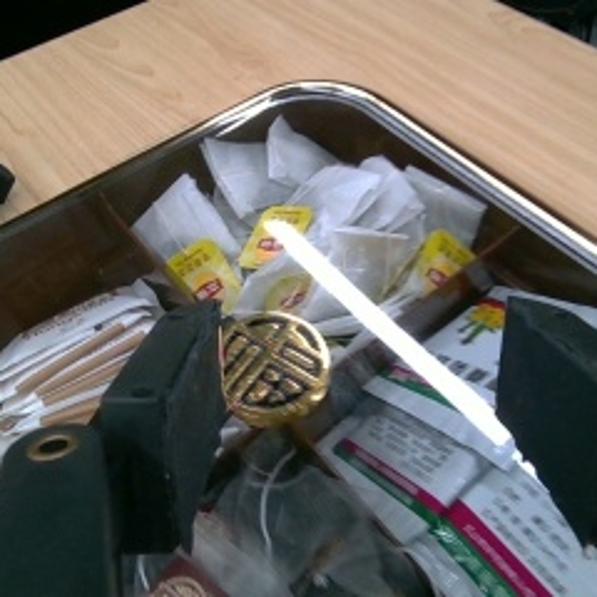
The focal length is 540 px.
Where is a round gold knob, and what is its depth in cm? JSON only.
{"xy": [274, 369], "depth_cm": 15.4}
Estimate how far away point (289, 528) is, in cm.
14.7
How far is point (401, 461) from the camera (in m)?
0.175
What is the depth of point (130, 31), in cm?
40.2
